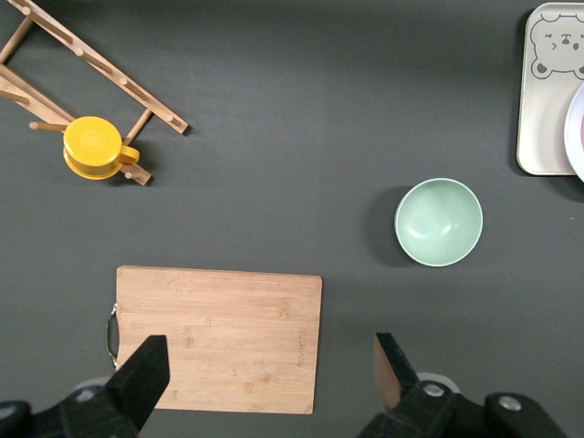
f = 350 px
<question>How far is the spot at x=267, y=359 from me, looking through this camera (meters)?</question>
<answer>Somewhere near 0.589 meters.</answer>
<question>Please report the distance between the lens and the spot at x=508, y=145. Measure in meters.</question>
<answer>The camera is 0.583 meters from the spot at x=508, y=145.</answer>
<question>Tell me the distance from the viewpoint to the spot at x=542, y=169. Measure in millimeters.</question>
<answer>583 millimeters, roughly.</answer>
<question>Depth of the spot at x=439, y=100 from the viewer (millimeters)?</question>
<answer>Estimated at 573 millimeters.</answer>
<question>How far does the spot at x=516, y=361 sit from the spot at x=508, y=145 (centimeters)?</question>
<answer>37.8 centimeters or so.</answer>
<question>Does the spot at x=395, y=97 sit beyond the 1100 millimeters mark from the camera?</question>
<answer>No</answer>
